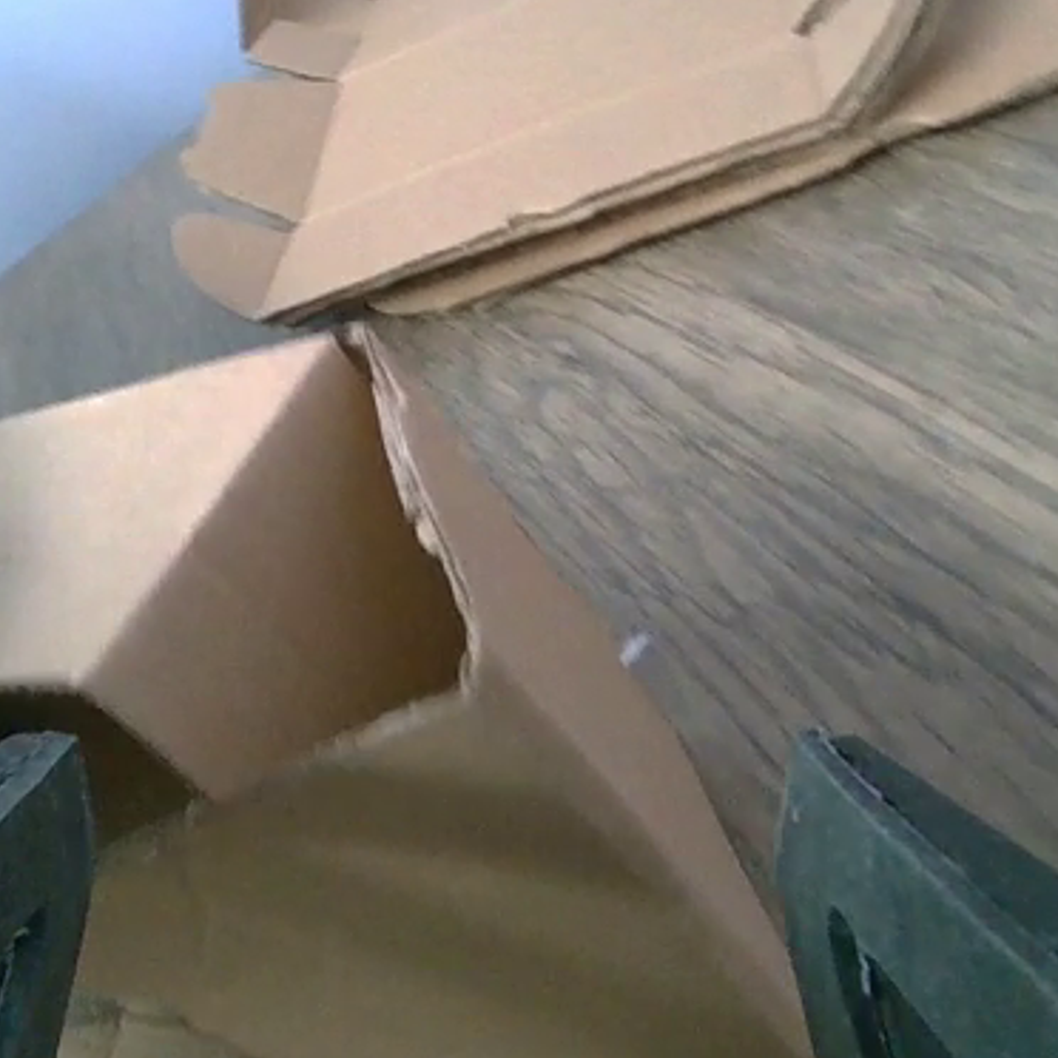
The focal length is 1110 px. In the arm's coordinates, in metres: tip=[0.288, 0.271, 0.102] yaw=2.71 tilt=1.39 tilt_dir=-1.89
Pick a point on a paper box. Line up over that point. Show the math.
Paper box: at (450, 863)
Where the gripper would land: (433, 801)
Error right in the picture ≈ -0.009 m
Error up in the picture ≈ 0.007 m (measured parallel to the ground, though from here the point appears below the landing spot)
Picture right, in the arm's axes = (cos(yaw), sin(yaw)) = (cos(2.71), sin(2.71)) = (-0.908, 0.418)
Picture up, in the arm's axes = (-sin(yaw), cos(yaw)) = (-0.418, -0.908)
Move = error right * picture right + error up * picture up = -0.009 * (-0.908, 0.418) + 0.007 * (-0.418, -0.908) = (0.005, -0.010) m
Target = tip + move = (0.288, 0.271) + (0.005, -0.010) = (0.293, 0.261) m
Distance to move = sqrt(0.005^2 + (-0.010)^2) = 0.011 m
Lined up already (within 0.02 m)? 0.011 < 0.02, so yes
